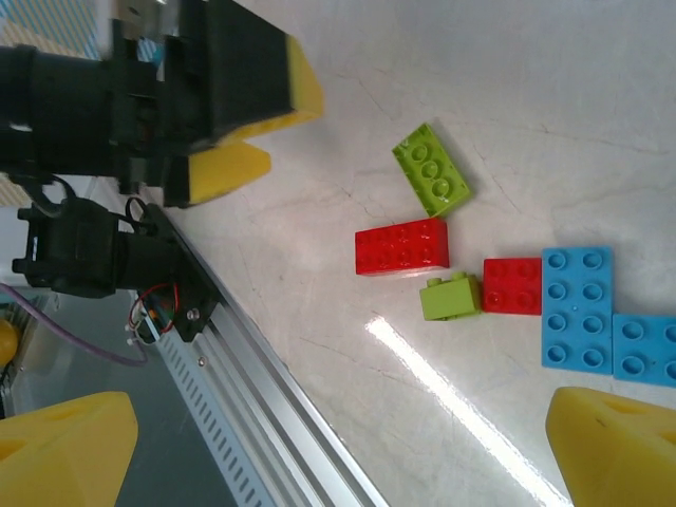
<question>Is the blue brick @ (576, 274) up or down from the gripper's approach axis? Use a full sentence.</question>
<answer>In gripper coordinates, pointing straight at the blue brick @ (576, 274) requires the gripper to move down.</answer>
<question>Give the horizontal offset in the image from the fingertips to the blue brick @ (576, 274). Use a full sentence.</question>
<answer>With respect to the gripper tips, the lateral displacement of the blue brick @ (576, 274) is 12.3cm right.</answer>
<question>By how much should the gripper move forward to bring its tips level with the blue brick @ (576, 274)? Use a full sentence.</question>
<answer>Only counting the approach direction, the blue brick @ (576, 274) is forward of the fingertip plane by 11.9cm.</answer>
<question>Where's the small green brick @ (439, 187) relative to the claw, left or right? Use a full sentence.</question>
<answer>To bring the tool in line with the small green brick @ (439, 187), nudge it right.</answer>
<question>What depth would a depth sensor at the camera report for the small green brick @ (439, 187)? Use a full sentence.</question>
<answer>In this image, the depth of the small green brick @ (439, 187) is roughly 28.0cm.</answer>
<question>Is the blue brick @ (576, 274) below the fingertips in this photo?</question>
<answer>No.</answer>
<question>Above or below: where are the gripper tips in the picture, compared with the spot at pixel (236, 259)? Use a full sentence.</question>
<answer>In the picture, the gripper tips are below the spot at pixel (236, 259).</answer>
